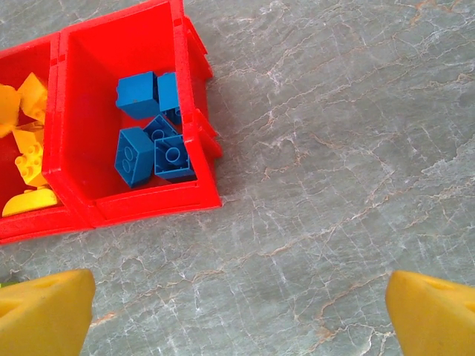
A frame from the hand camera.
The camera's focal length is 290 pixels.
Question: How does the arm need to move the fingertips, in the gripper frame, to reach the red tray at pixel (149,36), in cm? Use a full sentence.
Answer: My fingers reach the red tray at pixel (149,36) once I move 9 centimeters left, 7 centimeters up and 23 centimeters forward.

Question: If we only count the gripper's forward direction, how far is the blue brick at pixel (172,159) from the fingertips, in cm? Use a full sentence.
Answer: Along the tool axis, the blue brick at pixel (172,159) sits beyond the tool tip by 16 centimeters.

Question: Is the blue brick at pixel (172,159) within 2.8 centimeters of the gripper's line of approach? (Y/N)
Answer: N.

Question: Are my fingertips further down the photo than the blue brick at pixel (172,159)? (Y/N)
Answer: Y.

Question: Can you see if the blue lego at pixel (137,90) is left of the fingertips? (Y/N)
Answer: Y.

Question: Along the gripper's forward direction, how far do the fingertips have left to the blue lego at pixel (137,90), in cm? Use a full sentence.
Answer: Depth-wise, along the approach, the blue lego at pixel (137,90) lies in front of the fingers by 22 centimeters.

